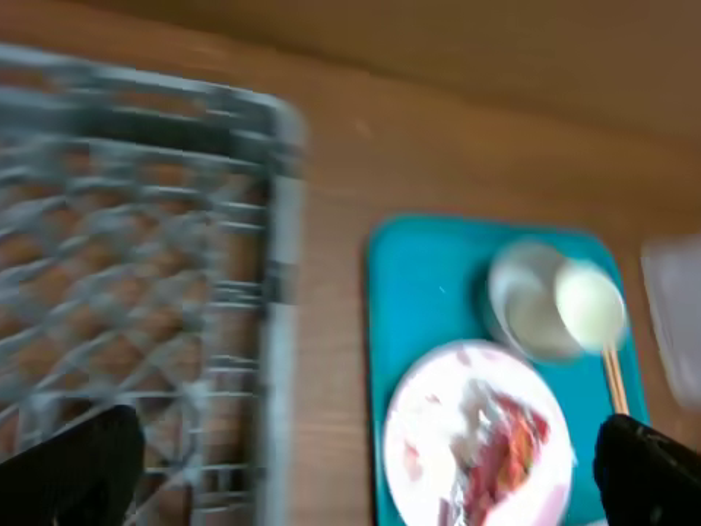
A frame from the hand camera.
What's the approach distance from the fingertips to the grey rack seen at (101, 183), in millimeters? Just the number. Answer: 306
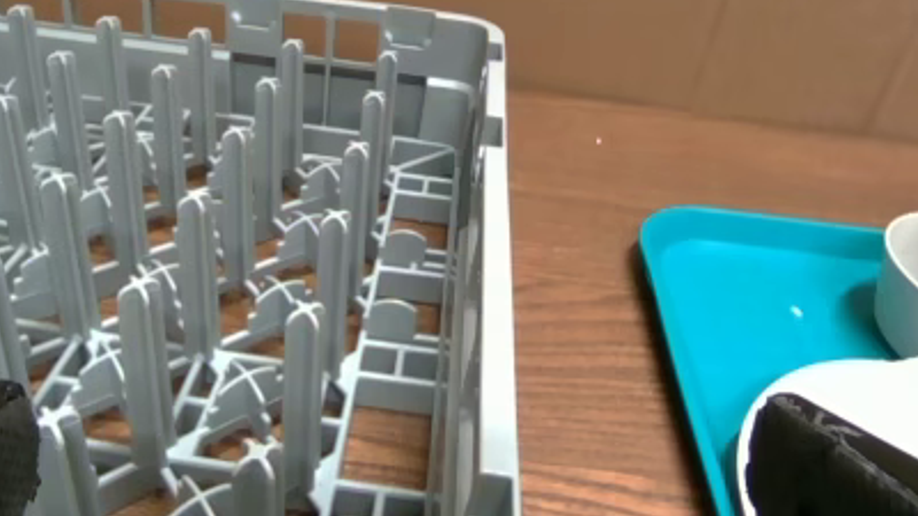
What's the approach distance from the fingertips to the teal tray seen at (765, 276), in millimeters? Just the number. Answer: 275
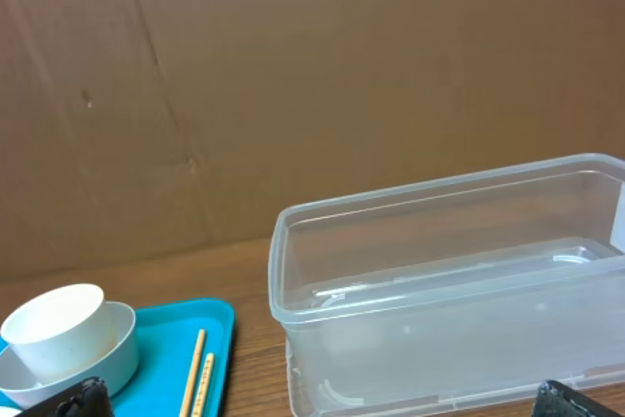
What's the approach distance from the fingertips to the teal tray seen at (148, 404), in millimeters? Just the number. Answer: 206
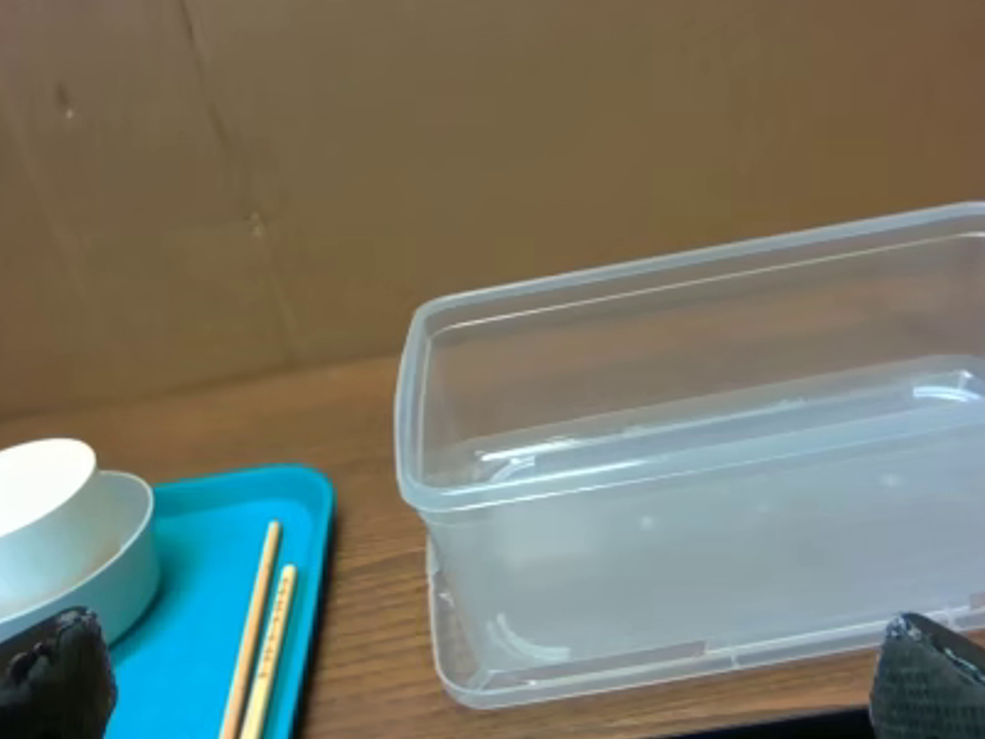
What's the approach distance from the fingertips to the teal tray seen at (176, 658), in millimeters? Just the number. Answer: 204
